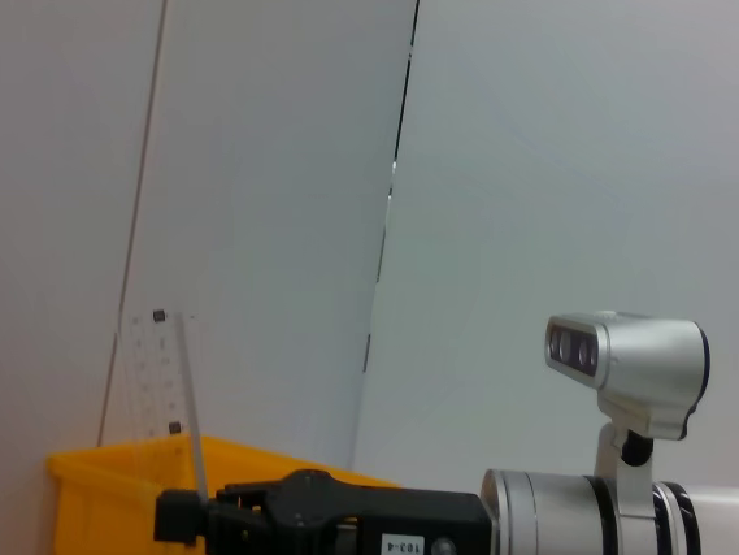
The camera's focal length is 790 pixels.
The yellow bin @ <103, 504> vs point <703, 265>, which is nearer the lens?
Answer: The yellow bin @ <103, 504>.
